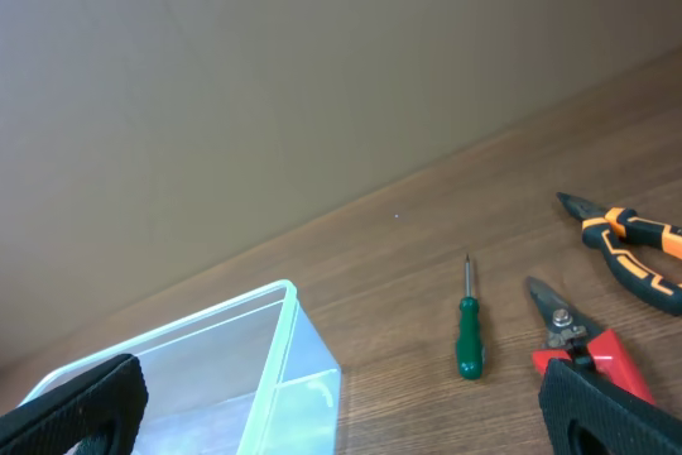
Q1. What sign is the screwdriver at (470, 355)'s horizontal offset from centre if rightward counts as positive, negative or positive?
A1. positive

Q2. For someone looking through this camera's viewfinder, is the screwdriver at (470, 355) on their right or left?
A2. right

